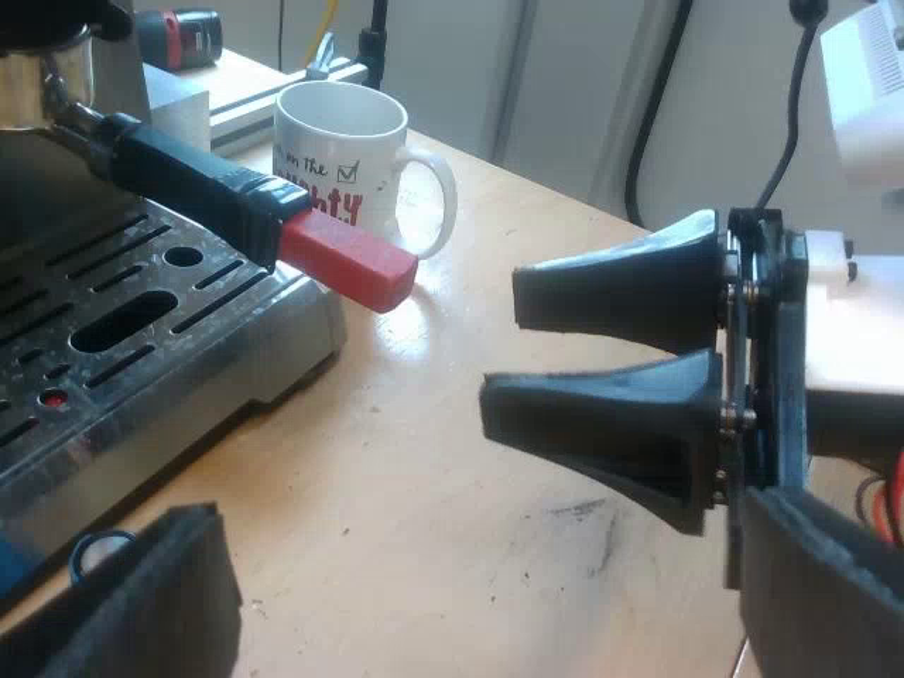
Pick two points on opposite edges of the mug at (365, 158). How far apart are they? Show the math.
True size ≈ 12.1 cm
Edges: (275, 113), (457, 204)
Apparent size = √((457 - 275)² + (204 - 113)²) = 203 px
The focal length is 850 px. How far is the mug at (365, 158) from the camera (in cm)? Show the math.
Distance = focal length · true size / apparent size = 850 · 12.1 / 203 = 50.7 cm
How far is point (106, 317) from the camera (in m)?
0.394
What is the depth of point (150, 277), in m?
0.420
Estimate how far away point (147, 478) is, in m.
0.367
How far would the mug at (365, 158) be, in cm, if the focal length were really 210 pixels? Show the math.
Distance = focal length · true size / apparent size = 210 · 12.1 / 203 = 12.5 cm
